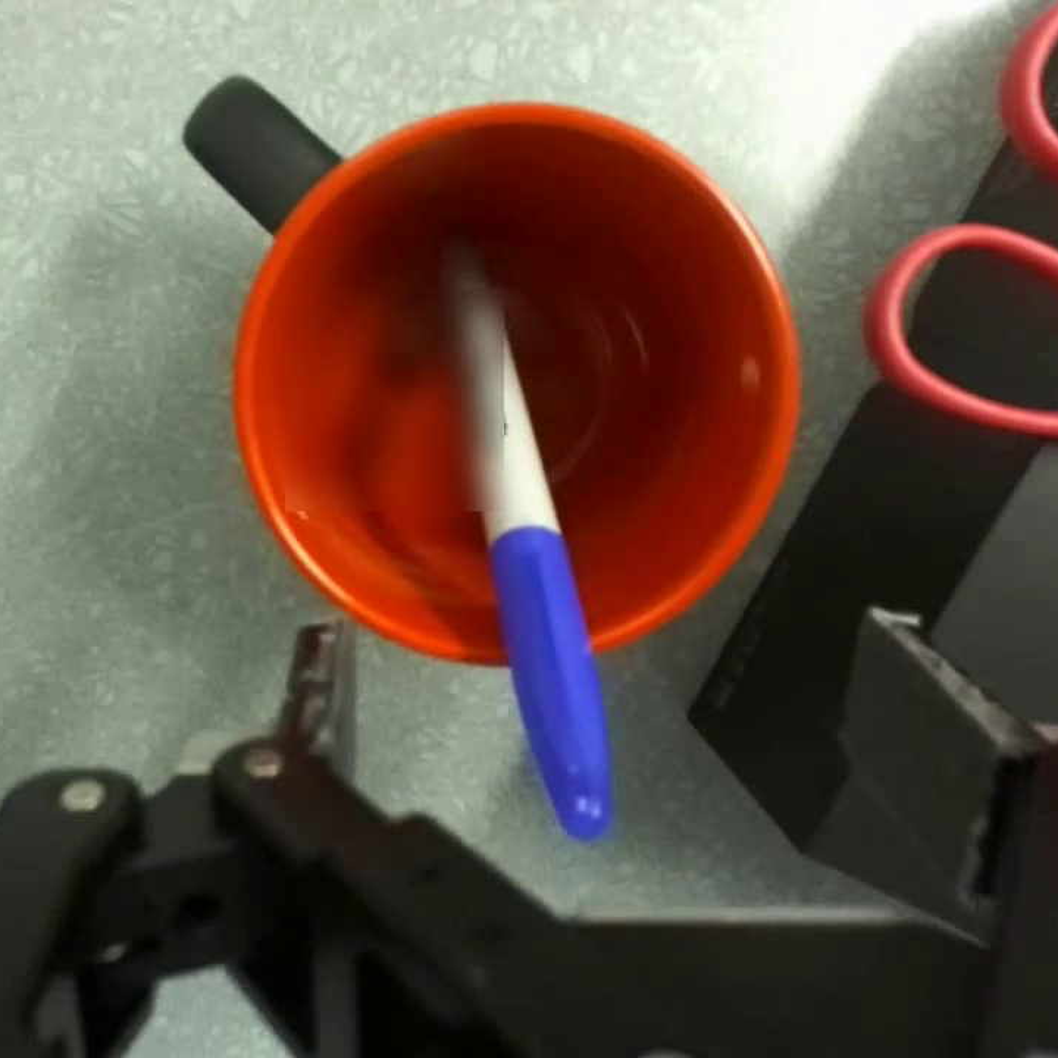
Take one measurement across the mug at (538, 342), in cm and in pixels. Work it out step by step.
Actual size ≈ 8.6 cm
Endpoints: (233, 396), (785, 299)
Size in the image = √((785 − 233)² + (396 − 299)²) = 560 px
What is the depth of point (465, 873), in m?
0.092
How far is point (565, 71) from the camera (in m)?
0.245
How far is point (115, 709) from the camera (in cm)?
26.9
